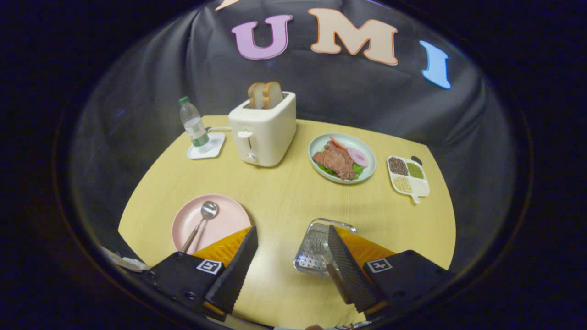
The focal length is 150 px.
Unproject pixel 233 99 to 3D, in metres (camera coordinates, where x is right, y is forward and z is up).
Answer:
(-0.326, 0.641, 0.420)

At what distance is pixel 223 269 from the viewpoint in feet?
0.205

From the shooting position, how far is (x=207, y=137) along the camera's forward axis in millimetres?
446

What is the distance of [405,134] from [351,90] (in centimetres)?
34.3

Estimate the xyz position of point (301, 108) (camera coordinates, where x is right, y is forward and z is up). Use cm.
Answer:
(2.2, 62.6, 32.5)

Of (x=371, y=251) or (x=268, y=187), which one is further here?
(x=268, y=187)

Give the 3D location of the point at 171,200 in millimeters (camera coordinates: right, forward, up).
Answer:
(-379, 327, -103)

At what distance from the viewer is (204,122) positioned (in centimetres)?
61.5

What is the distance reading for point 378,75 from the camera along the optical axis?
1.318 feet

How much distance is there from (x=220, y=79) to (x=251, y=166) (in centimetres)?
58.2

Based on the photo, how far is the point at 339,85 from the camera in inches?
19.46

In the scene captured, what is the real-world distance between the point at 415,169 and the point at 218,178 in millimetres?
622

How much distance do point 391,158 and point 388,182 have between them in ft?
0.338

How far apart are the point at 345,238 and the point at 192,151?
1.879ft

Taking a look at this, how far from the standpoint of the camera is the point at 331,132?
1.761ft

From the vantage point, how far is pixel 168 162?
1.410ft

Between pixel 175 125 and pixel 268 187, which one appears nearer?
pixel 268 187

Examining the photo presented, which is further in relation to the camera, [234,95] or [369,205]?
[234,95]

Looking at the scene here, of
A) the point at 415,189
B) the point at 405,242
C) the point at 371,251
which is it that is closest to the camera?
the point at 371,251

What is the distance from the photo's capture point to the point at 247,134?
310mm

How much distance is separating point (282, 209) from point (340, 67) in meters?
0.600

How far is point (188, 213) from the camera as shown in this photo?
0.949 ft

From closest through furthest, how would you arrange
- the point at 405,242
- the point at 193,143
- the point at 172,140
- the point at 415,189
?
the point at 405,242
the point at 415,189
the point at 193,143
the point at 172,140
